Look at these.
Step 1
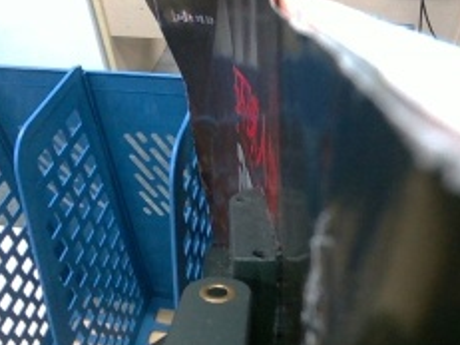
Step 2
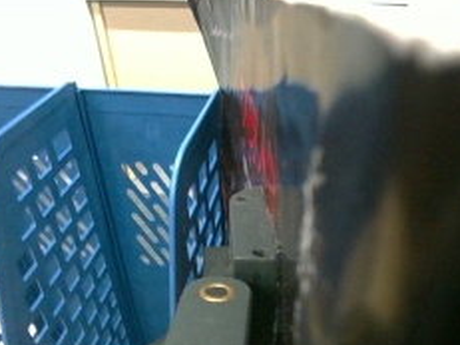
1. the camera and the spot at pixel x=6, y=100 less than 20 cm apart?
no
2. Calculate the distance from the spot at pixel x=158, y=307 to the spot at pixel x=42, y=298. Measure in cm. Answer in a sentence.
Measured in 3D, the distance from the spot at pixel x=158, y=307 to the spot at pixel x=42, y=298 is 12.4 cm.
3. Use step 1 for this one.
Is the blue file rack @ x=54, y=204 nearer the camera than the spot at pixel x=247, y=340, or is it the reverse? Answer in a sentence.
Of the spot at pixel x=247, y=340 and the blue file rack @ x=54, y=204, the one nearer the lens is the spot at pixel x=247, y=340.
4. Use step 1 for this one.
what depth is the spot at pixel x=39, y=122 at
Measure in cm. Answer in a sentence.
In camera coordinates, the spot at pixel x=39, y=122 has a depth of 23.4 cm.
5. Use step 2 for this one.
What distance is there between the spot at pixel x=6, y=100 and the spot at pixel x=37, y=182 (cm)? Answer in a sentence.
The straight-line distance between the spot at pixel x=6, y=100 and the spot at pixel x=37, y=182 is 7.3 cm.
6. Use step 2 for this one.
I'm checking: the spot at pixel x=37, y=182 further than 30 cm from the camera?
no
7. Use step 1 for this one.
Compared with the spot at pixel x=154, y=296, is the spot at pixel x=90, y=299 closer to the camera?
yes
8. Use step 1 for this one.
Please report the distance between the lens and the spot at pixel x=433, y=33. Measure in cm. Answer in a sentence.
Measured from the camera, the spot at pixel x=433, y=33 is 130.0 cm away.
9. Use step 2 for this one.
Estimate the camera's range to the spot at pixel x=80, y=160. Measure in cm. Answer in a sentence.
The spot at pixel x=80, y=160 has a depth from the camera of 24.9 cm.
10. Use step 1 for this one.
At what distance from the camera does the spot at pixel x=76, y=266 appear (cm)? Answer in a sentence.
The z-distance from the camera to the spot at pixel x=76, y=266 is 28.9 cm.
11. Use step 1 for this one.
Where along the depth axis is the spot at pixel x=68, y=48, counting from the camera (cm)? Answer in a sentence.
From where the picture was taken, the spot at pixel x=68, y=48 is about 153.4 cm away.
